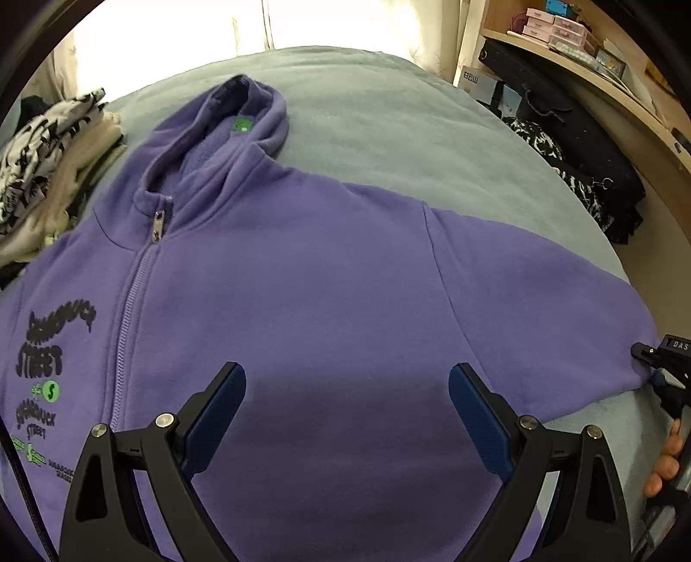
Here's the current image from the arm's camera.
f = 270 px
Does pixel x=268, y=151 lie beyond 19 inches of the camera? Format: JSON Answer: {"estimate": false}
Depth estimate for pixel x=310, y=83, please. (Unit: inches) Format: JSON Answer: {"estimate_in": 16.2}
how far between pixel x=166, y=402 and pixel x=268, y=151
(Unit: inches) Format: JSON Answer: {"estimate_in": 9.7}
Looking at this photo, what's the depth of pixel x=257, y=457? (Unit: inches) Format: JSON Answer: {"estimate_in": 4.5}
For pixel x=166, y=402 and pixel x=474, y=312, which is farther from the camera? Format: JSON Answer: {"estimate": "pixel x=474, y=312"}
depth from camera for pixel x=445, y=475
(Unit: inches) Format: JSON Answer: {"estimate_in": 4.4}
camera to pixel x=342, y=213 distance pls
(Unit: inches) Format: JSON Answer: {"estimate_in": 8.3}
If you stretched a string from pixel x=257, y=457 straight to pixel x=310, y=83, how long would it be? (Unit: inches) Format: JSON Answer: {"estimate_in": 23.1}
